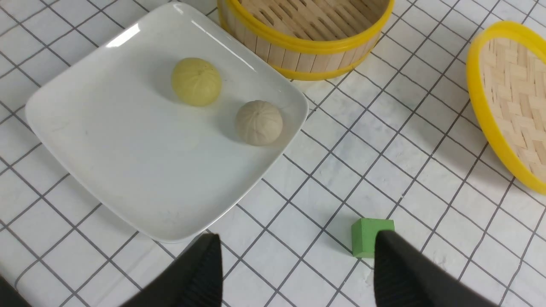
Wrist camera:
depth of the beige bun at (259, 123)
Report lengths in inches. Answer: 16.0 in.
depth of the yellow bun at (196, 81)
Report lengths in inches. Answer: 16.3 in.
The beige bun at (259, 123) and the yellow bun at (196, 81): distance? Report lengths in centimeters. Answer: 8.2 cm.
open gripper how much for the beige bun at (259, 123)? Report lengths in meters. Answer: 0.051 m.
